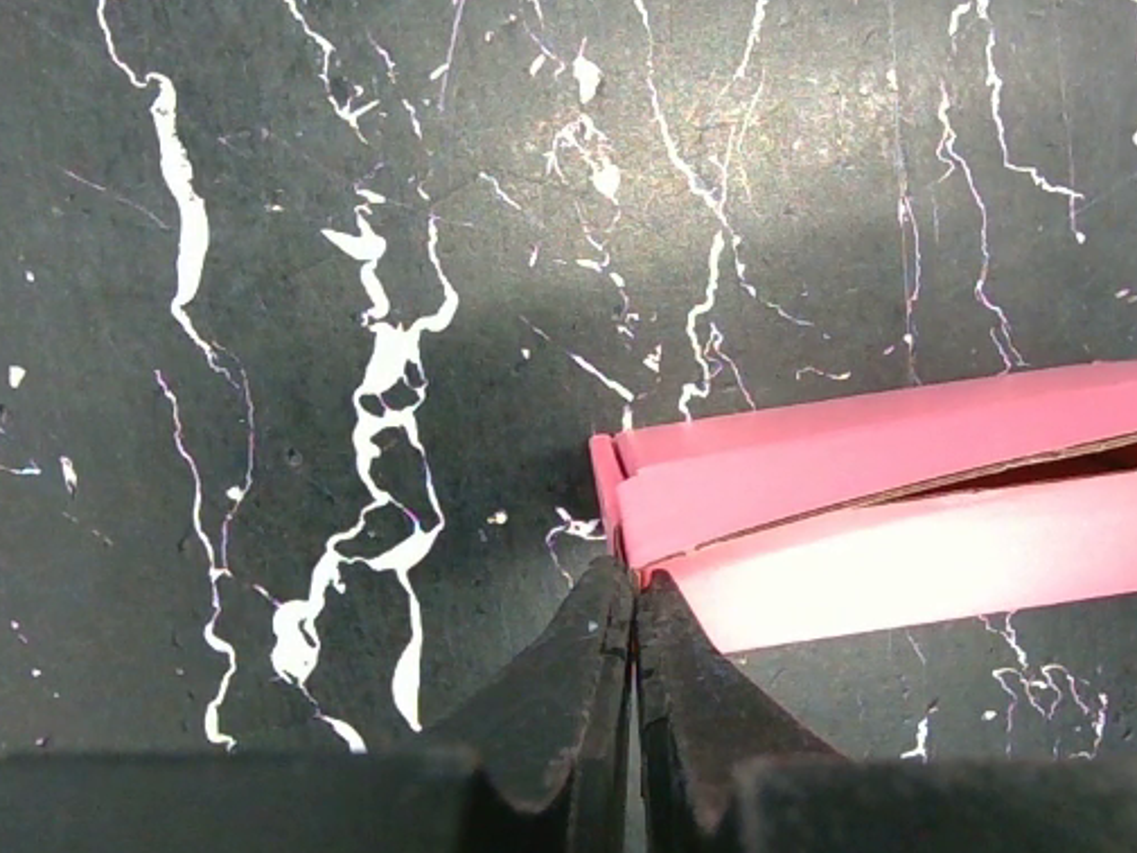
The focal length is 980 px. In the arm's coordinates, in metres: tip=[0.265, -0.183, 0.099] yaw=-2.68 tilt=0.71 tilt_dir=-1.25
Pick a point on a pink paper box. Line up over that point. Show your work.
Pink paper box: at (914, 506)
Where the gripper would land: (596, 484)
Error right in the image ≈ 0.044 m
Error up in the image ≈ 0.012 m, after correcting for the viewing angle (in raw pixels, the point is below the landing spot)
Image right, in the arm's axes = (cos(yaw), sin(yaw)) = (cos(-2.68), sin(-2.68)) = (-0.895, -0.445)
Image up, in the arm's axes = (-sin(yaw), cos(yaw)) = (0.445, -0.895)
Move = error right × image right + error up × image up = 0.044 × (-0.895, -0.445) + 0.012 × (0.445, -0.895) = (-0.034, -0.030) m
Goal = tip + move = (0.265, -0.183) + (-0.034, -0.030) = (0.231, -0.213) m
Distance to move = √((-0.034)² + (-0.030)²) = 0.045 m
Already lined up (within 0.02 m)? 0.045 ≥ 0.02, so no
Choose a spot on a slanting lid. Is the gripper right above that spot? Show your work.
Slanting lid: at (727, 475)
Where the gripper would land: (596, 484)
Error right in the image ≈ 0.014 m
Error up in the image ≈ 0.017 m
Image right, in the arm's axes = (cos(yaw), sin(yaw)) = (cos(-2.68), sin(-2.68)) = (-0.895, -0.445)
Image up, in the arm's axes = (-sin(yaw), cos(yaw)) = (0.445, -0.895)
Move = error right × image right + error up × image up = 0.014 × (-0.895, -0.445) + 0.017 × (0.445, -0.895) = (-0.005, -0.021) m
Goal = tip + move = (0.265, -0.183) + (-0.005, -0.021) = (0.260, -0.204) m
Distance to move = √((-0.005)² + (-0.021)²) = 0.022 m
Lined up (within 0.02 m)? 0.022 ≥ 0.02, so no
